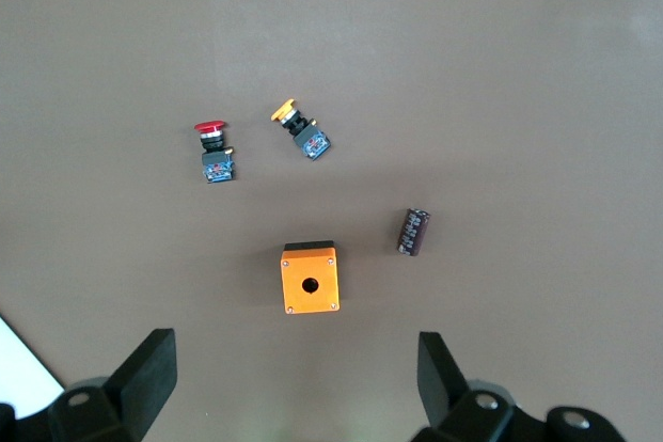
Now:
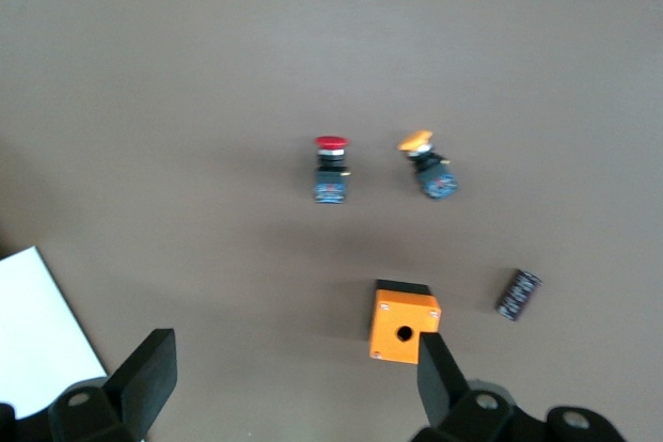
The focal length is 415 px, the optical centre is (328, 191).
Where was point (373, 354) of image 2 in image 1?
[287, 310]
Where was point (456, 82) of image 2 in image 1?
[309, 50]
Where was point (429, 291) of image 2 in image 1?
[333, 245]
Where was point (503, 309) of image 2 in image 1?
[401, 247]
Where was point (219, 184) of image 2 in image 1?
[121, 185]
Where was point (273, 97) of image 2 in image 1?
[151, 96]
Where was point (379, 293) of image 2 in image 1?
[283, 254]
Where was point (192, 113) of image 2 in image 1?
[82, 125]
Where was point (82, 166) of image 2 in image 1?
out of view
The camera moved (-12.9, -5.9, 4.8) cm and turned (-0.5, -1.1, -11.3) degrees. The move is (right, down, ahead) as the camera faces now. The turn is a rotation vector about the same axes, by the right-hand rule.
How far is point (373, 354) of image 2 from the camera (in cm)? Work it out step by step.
Match in image 1: (287, 310)
Lens distortion: small
Corrected for the turn = (287, 310) rotated by (0.5, 1.1, 11.3) degrees = (273, 296)
Parallax in x = 273 - 373 = -100 px
Pixels from centre = 273 - 328 = -55 px
Depth = (focal length * move right - pixels from centre * move ahead) / parallax = (415 * (-12.9) - (-55) * 4.8) / (-100) = (-5353.5 - (-264)) / (-100) = -5089.5 / (-100) = 50.9 cm
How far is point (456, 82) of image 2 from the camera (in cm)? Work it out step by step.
Match in image 1: (309, 50)
Lens distortion: small
Corrected for the turn = (309, 50) rotated by (0.5, 1.1, 11.3) degrees = (345, 46)
Parallax in x = 345 - 456 = -111 px
Pixels from centre = 345 - 328 = 17 px
Depth = (focal length * move right - pixels from centre * move ahead) / parallax = (415 * (-12.9) - 17 * 4.8) / (-111) = (-5353.5 - 81.6) / (-111) = -5435.1 / (-111) = 49.0 cm
